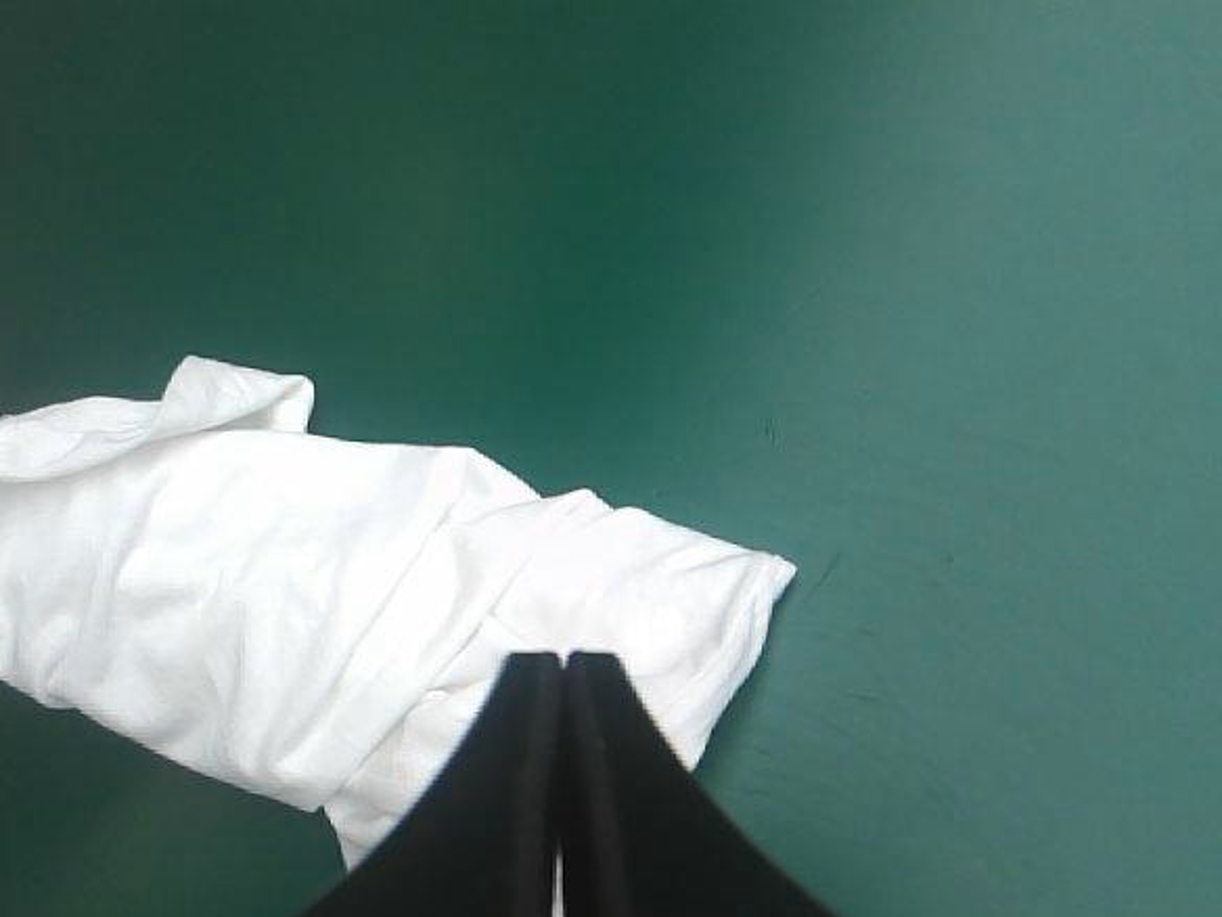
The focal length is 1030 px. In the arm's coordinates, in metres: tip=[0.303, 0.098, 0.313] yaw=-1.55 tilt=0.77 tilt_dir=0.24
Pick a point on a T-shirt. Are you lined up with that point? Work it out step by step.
T-shirt: pixel (258, 585)
Where the gripper would land, going straight down: (698, 824)
Gap right in the image ≈ -0.160 m
Gap up in the image ≈ 0.082 m
Image right, in the arm's axes = (cos(yaw), sin(yaw)) = (cos(-1.55), sin(-1.55)) = (0.021, -1.000)
Image up, in the arm's axes = (-sin(yaw), cos(yaw)) = (1.000, 0.021)
Move = gap right × image right + gap up × image up = -0.160 × (0.021, -1.000) + 0.082 × (1.000, 0.021) = (0.079, 0.162) m
New position = tip + move = (0.303, 0.098) + (0.079, 0.162) = (0.382, 0.260) m
Length of the move = √(0.079² + 0.162²) = 0.180 m
Lined up (within 0.02 m)? 0.180 ≥ 0.02, so no
